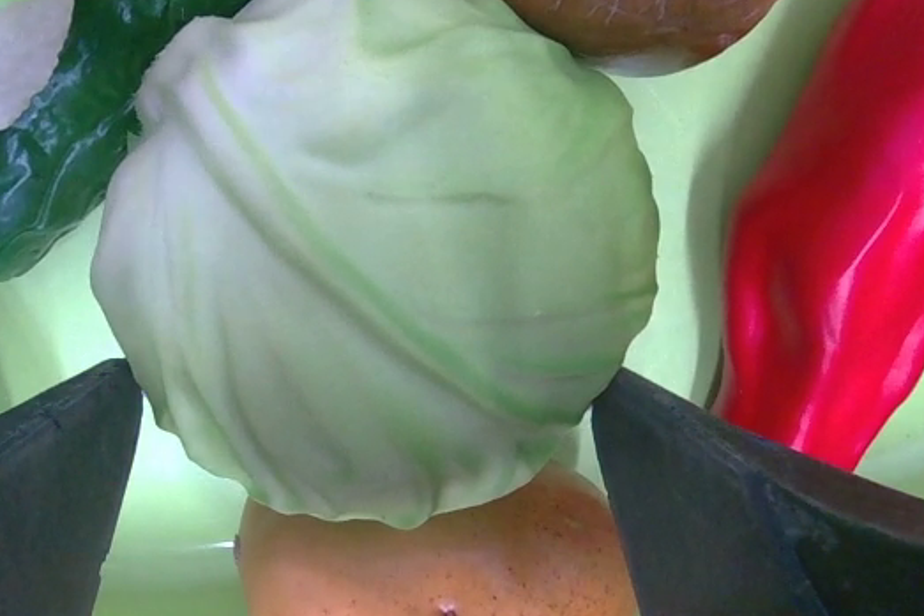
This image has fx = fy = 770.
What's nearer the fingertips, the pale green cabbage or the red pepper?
Between the pale green cabbage and the red pepper, the end effector is closest to the pale green cabbage.

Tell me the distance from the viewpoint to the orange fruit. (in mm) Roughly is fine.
The z-distance from the camera to the orange fruit is 154 mm.

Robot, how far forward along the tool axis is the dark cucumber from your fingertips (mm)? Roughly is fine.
Along where the gripper points, the separation between its tips and the dark cucumber is 38 mm.

